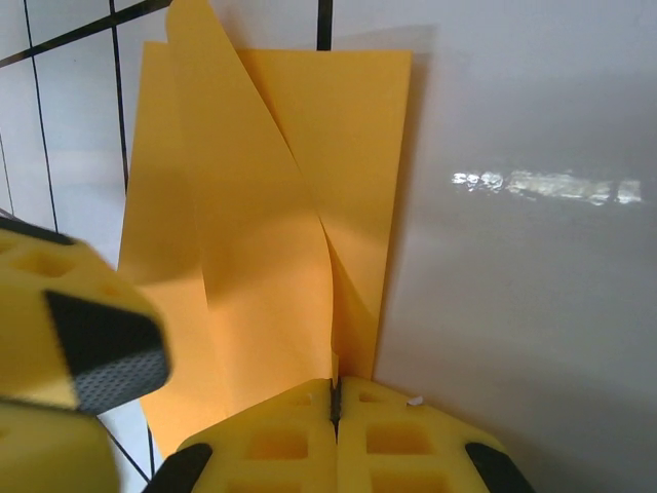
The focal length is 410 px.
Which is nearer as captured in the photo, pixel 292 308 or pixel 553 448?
pixel 553 448

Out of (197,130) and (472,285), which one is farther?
(197,130)

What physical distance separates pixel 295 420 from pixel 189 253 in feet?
0.23

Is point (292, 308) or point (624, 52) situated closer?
point (624, 52)

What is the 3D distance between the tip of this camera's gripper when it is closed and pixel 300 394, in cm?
1.5

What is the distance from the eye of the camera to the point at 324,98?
0.265ft

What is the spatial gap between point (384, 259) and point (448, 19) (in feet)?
0.14

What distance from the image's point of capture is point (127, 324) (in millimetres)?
76

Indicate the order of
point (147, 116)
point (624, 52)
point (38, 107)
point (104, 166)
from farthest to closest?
1. point (38, 107)
2. point (104, 166)
3. point (147, 116)
4. point (624, 52)

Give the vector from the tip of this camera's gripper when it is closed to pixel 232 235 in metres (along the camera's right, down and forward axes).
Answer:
(-0.025, -0.038, 0.005)

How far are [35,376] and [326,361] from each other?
57mm

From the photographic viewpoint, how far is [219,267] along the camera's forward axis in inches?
4.08

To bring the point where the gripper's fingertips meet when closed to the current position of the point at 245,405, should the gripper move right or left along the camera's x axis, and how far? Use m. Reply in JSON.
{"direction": "left", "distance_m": 0.025}

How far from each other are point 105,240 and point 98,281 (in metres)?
0.11

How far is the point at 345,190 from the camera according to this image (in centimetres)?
8.0

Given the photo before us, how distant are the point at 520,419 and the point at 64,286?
0.281 feet

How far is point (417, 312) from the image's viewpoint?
0.08 meters

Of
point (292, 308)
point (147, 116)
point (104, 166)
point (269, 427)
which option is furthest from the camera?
point (104, 166)

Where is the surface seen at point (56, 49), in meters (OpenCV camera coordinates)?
(-0.121, -0.090, 0.180)

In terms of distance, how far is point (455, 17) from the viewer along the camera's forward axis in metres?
0.06

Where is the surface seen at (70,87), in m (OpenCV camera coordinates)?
(-0.113, -0.072, 0.176)

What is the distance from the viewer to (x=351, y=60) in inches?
2.98

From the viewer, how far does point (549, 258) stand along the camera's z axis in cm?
6.0

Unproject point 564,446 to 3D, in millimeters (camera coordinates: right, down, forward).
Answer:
(37, 31, 63)

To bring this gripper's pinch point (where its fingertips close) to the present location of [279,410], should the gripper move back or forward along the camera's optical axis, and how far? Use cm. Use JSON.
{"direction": "back", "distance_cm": 1.8}

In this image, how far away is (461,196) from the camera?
0.222 feet

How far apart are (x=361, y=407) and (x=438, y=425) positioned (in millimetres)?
14
